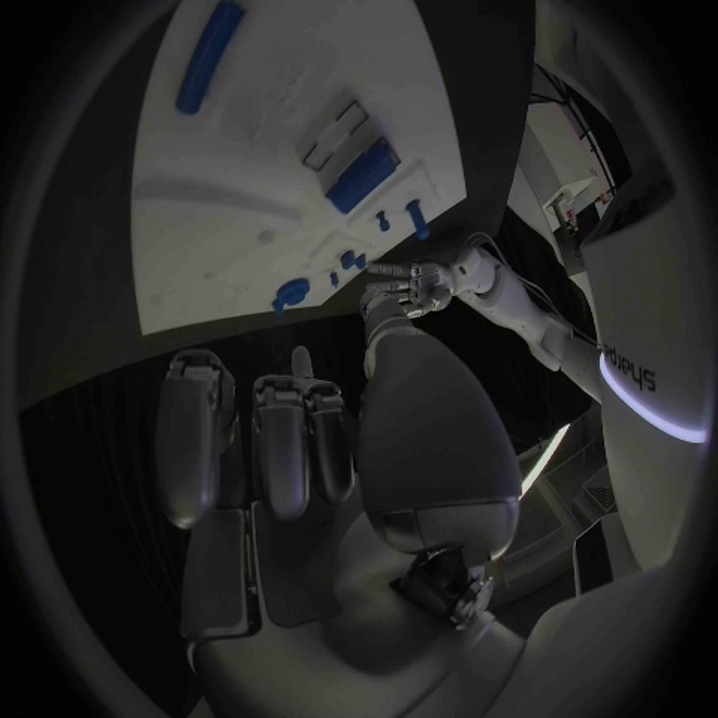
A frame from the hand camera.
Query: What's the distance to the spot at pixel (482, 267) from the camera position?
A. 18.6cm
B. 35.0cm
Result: B
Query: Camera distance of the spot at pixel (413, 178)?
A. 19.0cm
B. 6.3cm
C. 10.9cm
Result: A
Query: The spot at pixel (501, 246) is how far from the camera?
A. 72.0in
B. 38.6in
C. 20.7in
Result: B
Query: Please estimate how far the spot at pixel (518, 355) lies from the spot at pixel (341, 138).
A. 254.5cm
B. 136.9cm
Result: B
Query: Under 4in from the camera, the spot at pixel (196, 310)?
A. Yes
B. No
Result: B
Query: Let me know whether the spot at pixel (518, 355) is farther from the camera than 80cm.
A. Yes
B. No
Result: A
